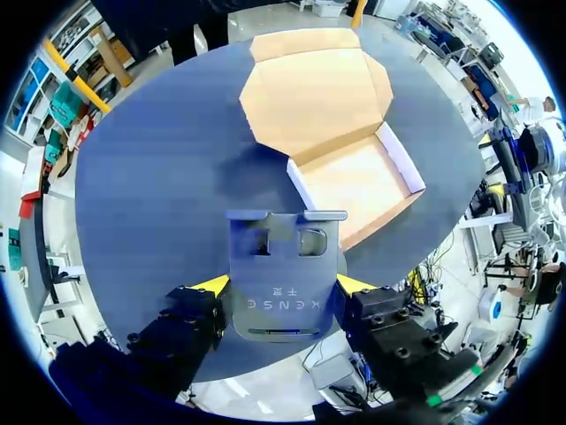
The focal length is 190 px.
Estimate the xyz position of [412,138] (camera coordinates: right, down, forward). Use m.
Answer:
(0.278, -0.151, 0.316)

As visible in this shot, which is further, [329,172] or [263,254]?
[329,172]

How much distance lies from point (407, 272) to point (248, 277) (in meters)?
0.30

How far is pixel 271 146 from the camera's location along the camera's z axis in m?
0.23

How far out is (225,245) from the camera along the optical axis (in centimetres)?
26.2

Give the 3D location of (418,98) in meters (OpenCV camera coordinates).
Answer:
(0.367, -0.299, 0.345)

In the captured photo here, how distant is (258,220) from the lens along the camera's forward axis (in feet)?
0.32

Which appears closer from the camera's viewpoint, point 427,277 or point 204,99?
point 204,99

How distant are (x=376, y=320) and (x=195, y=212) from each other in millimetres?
275

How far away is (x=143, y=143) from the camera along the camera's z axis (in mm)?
284

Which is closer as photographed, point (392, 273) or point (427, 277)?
point (392, 273)

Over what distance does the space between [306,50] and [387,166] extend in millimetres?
237

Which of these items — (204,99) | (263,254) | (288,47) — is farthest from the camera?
(204,99)

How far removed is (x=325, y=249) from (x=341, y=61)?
27.3cm

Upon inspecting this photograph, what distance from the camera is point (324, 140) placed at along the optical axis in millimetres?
252

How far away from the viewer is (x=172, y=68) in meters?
0.33

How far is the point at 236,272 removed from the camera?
10.0cm

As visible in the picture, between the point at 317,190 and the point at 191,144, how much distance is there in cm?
23.0

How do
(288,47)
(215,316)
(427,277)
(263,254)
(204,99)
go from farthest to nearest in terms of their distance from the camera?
(427,277), (204,99), (288,47), (263,254), (215,316)

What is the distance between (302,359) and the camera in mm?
808

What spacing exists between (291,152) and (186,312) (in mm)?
224

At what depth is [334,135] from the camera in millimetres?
254

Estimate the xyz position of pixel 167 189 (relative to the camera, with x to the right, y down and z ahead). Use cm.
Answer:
(-19.8, -3.1, 27.1)
